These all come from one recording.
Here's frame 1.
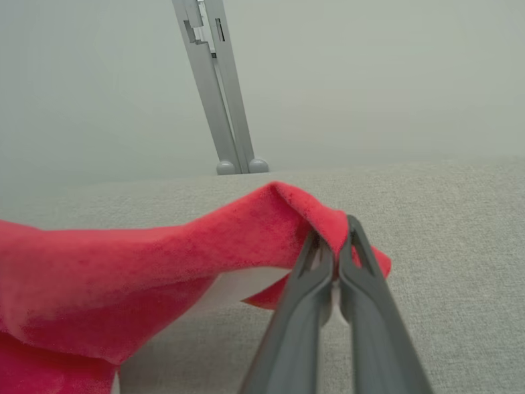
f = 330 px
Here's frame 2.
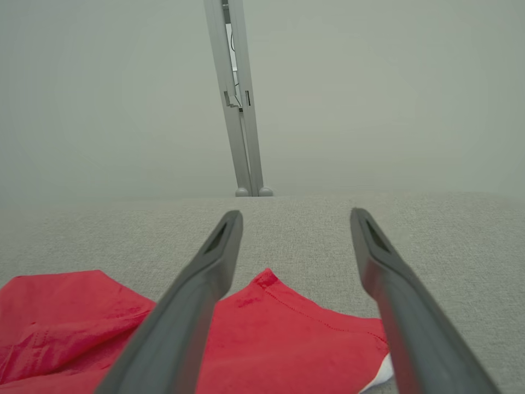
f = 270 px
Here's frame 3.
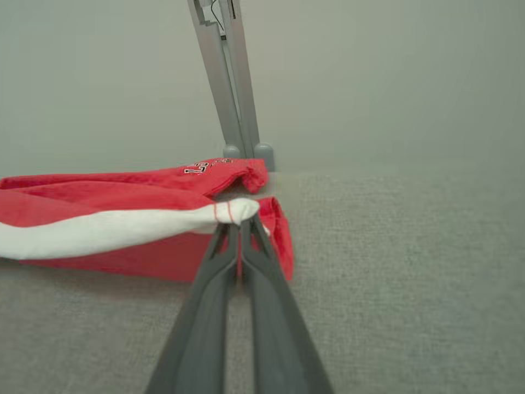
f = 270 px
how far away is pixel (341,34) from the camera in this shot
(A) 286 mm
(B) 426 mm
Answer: B
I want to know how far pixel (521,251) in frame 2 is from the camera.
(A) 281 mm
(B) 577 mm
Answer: A
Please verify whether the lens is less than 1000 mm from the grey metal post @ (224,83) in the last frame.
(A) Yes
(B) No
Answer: A
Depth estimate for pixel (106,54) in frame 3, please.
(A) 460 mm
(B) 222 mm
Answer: A
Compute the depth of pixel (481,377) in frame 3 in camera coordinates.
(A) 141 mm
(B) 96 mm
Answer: A
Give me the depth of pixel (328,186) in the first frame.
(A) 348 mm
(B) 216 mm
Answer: A
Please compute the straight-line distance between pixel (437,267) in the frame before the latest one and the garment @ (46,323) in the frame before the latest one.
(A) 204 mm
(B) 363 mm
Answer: B
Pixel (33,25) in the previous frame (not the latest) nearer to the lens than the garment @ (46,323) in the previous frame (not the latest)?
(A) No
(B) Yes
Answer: A
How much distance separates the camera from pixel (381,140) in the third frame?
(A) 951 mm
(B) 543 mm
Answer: B
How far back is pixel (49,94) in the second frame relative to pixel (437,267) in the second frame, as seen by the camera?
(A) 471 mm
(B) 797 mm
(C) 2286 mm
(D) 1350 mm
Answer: A
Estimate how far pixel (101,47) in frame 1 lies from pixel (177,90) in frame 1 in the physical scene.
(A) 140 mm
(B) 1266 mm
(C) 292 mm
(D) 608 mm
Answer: A
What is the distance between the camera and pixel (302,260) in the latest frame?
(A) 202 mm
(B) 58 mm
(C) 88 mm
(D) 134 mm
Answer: A
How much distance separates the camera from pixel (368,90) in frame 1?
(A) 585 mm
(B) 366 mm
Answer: A
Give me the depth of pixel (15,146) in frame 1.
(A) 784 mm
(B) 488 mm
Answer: A
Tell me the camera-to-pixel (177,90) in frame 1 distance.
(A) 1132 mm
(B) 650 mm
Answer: B
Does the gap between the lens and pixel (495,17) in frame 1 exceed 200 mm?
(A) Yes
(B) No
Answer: A
